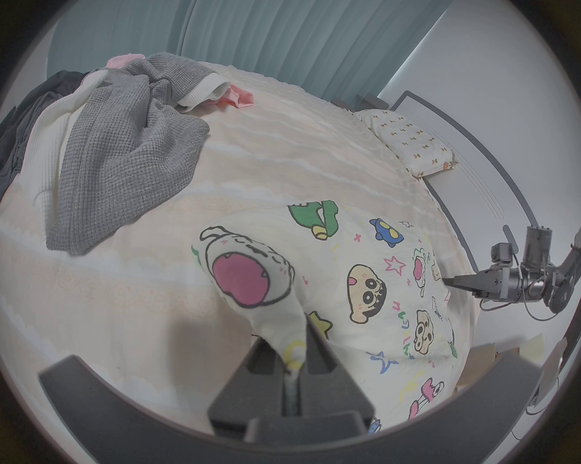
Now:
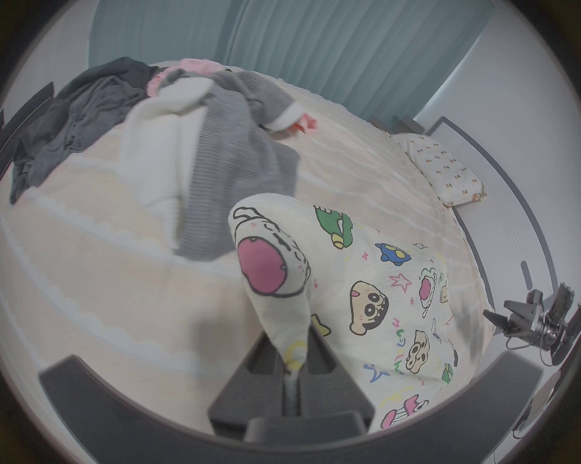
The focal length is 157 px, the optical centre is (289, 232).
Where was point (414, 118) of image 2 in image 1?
[378, 95]
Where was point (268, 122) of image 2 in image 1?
[181, 99]
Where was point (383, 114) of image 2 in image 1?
[345, 95]
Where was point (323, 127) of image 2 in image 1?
[263, 101]
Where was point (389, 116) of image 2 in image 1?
[352, 95]
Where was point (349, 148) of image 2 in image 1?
[292, 119]
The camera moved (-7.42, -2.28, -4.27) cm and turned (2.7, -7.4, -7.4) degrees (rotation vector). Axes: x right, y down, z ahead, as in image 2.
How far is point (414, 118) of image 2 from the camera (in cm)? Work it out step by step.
In image 1: (378, 95)
Lens distortion: too large to triangulate
Depth by eye ~ 106.9 cm
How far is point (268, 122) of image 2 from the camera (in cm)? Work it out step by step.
In image 1: (181, 99)
Lens distortion: too large to triangulate
Depth by eye ~ 21.7 cm
